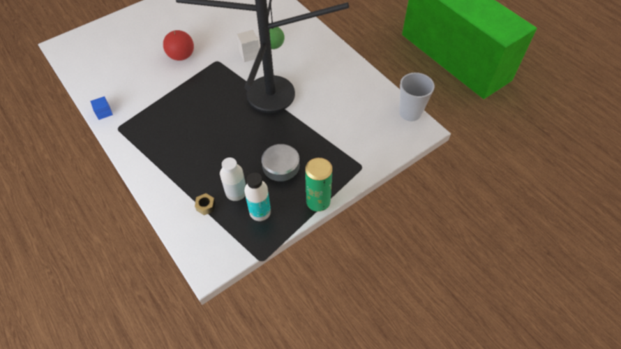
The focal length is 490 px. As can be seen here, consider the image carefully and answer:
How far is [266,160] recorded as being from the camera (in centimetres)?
109.2

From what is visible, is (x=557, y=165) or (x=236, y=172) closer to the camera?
(x=236, y=172)

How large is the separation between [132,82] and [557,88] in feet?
6.05

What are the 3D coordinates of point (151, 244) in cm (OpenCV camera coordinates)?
(-58.3, 25.8, 178.7)

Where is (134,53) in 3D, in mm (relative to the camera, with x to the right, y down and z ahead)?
(-485, -333, 1340)

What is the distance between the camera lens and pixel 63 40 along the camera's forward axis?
1372 millimetres

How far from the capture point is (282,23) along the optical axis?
1.05 meters

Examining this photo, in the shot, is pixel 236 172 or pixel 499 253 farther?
pixel 499 253

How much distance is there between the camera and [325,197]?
3.316ft

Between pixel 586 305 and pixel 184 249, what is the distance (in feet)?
4.55

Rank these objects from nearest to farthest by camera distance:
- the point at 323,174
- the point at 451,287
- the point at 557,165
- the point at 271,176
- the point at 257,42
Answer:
the point at 323,174
the point at 271,176
the point at 257,42
the point at 451,287
the point at 557,165

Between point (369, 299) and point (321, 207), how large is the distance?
0.74m

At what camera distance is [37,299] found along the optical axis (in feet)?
5.49

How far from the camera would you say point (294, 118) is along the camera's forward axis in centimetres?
120.6

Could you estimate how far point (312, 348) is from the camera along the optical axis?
1.58 meters

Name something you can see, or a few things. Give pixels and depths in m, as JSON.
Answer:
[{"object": "can", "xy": [280, 162], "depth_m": 1.089}, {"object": "nut", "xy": [204, 199], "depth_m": 1.066}, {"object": "block", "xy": [248, 45], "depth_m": 1.276}, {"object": "bottle", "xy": [257, 197], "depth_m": 0.970}]

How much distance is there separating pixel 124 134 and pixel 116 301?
0.75 metres

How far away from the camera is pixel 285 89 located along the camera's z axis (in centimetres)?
124.1
